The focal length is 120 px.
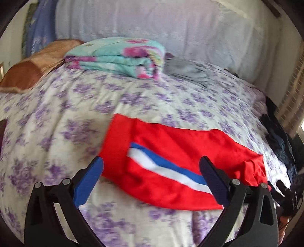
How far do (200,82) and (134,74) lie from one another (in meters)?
0.372

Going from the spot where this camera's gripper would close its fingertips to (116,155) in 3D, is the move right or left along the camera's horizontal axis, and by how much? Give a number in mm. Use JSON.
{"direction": "left", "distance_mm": 42}

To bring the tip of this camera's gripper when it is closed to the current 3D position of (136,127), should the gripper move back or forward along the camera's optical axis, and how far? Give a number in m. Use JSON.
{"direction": "forward", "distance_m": 0.044}

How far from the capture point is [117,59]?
38.5 cm

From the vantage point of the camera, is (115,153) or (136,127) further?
(136,127)

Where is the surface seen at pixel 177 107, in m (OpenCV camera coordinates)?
(0.080, -0.052, 0.342)

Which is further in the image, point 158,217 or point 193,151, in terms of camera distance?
point 193,151

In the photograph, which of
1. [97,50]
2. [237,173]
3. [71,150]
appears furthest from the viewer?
[97,50]

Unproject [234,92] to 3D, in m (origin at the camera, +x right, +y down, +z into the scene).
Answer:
(0.572, -0.220, 0.630)

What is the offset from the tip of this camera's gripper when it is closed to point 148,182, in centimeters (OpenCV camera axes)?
(-0.3, 3.6, 0.1)

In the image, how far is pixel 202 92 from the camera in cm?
49.2

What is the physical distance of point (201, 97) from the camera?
0.455 m

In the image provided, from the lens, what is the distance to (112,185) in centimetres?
13.9

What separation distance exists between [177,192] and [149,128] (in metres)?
0.106

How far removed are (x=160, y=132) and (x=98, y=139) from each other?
108 millimetres

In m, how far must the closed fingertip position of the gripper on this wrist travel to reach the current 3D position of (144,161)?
0.024

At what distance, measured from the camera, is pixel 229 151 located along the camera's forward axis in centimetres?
24.5

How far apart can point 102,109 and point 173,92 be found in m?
0.269

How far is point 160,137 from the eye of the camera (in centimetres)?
18.6

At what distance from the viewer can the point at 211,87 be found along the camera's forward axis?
603mm

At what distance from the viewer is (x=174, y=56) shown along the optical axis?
689 mm

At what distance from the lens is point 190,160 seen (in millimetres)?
206

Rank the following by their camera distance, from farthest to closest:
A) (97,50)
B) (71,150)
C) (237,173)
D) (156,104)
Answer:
(97,50) > (156,104) > (237,173) > (71,150)

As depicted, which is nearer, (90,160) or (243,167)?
(90,160)

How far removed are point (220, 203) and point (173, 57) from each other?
820 mm

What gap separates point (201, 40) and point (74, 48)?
2.513ft

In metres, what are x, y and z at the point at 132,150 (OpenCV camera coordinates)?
(-0.024, 0.033, 0.147)
